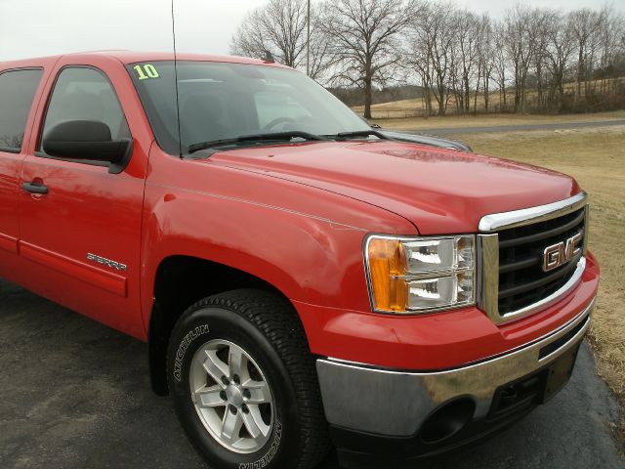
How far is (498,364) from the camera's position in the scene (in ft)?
6.70

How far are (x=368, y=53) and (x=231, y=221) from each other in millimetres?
53889

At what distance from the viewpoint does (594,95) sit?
51875 mm

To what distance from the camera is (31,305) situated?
15.6 ft

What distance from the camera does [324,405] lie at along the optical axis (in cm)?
205

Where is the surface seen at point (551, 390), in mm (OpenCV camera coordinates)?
(960, 626, 2406)

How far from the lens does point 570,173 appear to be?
47.9ft

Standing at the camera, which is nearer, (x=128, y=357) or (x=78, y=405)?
(x=78, y=405)

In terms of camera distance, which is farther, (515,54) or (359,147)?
(515,54)

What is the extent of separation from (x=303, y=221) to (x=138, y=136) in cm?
114

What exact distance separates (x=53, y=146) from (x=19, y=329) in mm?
2056

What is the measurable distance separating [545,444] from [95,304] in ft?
7.66

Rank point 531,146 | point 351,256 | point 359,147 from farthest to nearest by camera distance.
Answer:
1. point 531,146
2. point 359,147
3. point 351,256

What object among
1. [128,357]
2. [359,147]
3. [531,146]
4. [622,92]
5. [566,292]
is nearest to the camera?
[566,292]

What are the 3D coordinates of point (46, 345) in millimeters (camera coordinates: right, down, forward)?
(-1763, 734, 3967)

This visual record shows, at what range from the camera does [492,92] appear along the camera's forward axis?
204 ft

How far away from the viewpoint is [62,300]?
3.43 meters

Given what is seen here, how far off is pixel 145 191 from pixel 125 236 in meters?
0.25

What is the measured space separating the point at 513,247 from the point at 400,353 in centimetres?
63

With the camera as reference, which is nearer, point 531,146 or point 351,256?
point 351,256

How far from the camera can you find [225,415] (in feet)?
8.16

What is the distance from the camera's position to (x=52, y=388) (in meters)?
3.36

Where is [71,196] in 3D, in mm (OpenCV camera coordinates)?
(-1224, -191, 3045)
